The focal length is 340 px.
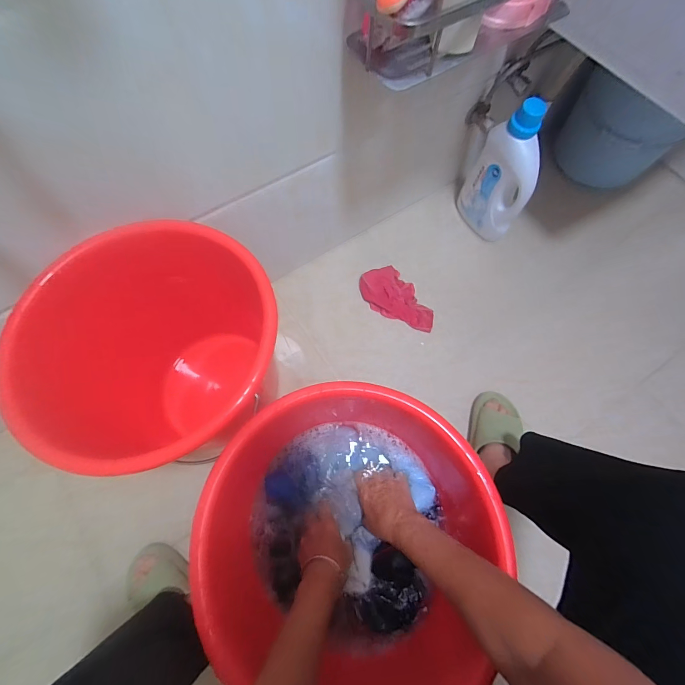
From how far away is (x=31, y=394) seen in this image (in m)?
0.425

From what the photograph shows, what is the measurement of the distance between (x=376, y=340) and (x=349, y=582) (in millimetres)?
496

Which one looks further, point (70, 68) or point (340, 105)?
point (340, 105)

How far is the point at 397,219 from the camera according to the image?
0.925m

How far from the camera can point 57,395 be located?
1.476 feet

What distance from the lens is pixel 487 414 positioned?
28.16 inches

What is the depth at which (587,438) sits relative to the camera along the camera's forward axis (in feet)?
2.382

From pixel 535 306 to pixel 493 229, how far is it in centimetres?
22.4

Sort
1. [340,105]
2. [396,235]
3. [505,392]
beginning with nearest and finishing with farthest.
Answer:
[340,105]
[505,392]
[396,235]

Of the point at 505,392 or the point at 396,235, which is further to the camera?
the point at 396,235

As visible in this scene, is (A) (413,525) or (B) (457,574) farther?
(A) (413,525)

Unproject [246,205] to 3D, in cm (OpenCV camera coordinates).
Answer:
(-17.1, -24.5, 61.0)

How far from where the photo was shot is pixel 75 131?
1.295 ft

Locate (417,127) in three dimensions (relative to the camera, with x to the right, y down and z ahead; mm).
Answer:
(160, -454, 720)

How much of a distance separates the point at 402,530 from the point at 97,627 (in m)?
0.623

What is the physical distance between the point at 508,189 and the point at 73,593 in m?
1.237

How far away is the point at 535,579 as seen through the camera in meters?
0.544

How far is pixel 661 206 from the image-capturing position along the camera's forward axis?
3.378 feet

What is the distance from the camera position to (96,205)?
0.460 metres

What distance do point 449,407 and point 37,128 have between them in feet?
2.614

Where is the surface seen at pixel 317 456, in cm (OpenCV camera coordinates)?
(-3.9, 18.1, 53.6)

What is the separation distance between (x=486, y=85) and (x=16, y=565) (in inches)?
54.05

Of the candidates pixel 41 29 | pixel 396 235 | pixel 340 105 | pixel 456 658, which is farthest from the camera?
pixel 396 235
